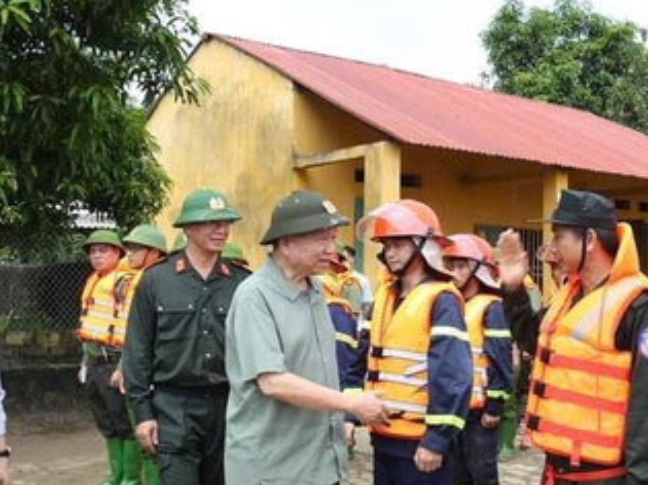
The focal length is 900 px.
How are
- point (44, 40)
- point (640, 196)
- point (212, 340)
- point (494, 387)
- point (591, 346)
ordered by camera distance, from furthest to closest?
point (640, 196) → point (44, 40) → point (494, 387) → point (212, 340) → point (591, 346)

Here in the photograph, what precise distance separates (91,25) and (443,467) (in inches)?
264

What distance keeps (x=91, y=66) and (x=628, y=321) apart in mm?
7144

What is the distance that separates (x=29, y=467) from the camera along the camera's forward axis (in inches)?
321

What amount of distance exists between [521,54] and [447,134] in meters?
14.1

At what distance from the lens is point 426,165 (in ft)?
46.9

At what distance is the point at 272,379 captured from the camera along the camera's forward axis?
3.46 m

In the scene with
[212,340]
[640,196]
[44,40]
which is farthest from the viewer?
[640,196]

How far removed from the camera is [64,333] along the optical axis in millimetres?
10596

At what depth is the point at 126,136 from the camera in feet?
33.3

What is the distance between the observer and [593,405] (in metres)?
3.22

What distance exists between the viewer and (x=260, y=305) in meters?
3.57

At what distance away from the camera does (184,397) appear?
453cm

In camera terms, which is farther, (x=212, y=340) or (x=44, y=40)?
(x=44, y=40)

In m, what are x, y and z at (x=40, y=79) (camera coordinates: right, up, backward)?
(-2.62, 1.52, -8.94)

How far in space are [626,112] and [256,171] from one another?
1319 centimetres

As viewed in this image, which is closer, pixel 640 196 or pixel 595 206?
pixel 595 206

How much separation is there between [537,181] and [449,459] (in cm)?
1180

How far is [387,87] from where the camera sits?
1523cm

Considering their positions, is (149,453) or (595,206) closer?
(595,206)

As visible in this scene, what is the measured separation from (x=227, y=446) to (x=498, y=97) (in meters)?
15.7

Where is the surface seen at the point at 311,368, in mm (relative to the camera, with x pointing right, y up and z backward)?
(-45, -514, -3672)

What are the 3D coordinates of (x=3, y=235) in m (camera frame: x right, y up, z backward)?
(-3.35, 0.07, -10.12)
